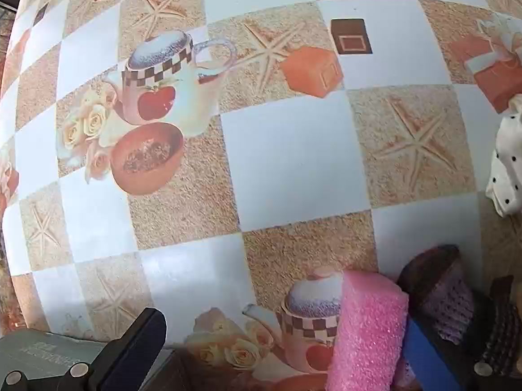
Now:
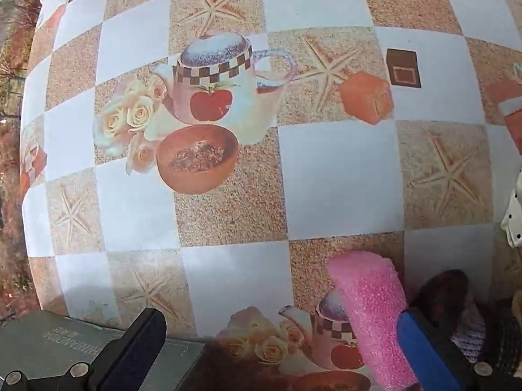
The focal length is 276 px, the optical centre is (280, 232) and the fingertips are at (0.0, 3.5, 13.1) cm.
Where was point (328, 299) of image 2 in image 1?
[293, 295]
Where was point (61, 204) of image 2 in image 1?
[33, 220]
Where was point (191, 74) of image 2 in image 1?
[138, 76]
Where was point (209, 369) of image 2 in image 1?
[182, 377]
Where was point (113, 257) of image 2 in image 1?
[81, 267]
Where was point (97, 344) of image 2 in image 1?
[77, 356]
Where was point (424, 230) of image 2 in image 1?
[394, 207]
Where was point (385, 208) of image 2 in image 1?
[346, 186]
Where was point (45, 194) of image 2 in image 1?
[20, 212]
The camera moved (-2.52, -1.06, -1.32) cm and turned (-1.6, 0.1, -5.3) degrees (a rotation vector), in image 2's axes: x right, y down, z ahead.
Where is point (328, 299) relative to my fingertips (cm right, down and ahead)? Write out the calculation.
Same point in image 1: (293, 295)
Lens distortion: small
With the camera's turn undone = (293, 295) rotated by (1.6, -0.1, 5.3) degrees = (287, 288)
Shift in x = 287 - 328 = -41 px
Pixels from centre = 287 - 280 = 7 px
Depth = (focal length · move right - pixels from centre · move ahead) / shift = (276 · (-2.52) - 7 · (-1.32)) / (-41) = (-695.52 - (-9.24)) / (-41) = -686.28 / (-41) = 16.7 cm
Right of the camera = (x - centre x) · depth / focal length = (328 - 280) · 16.7 / 276 = 2.9 cm
Down from the camera = (y - centre y) · depth / focal length = (299 - 232) · 16.7 / 276 = 4.1 cm
From the fingertips = (right, down, depth) - fingertips = (2.9, 4.1, 16.7) - (0.0, 3.5, 13.1) = (2.9, 0.6, 3.6) cm
Between the fingers? no
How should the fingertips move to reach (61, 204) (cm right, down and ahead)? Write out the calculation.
Same point in image 1: (33, 220)
Lens distortion: too large to triangulate
Depth ≈ 17.6 cm
Right of the camera ≈ -18.3 cm
Down from the camera ≈ -2.4 cm
From the fingertips = (right, down, depth) - fingertips = (-18.3, -2.4, 17.6) - (0.0, 3.5, 13.1) = (-18.3, -5.9, 4.5) cm
Between the fingers? no
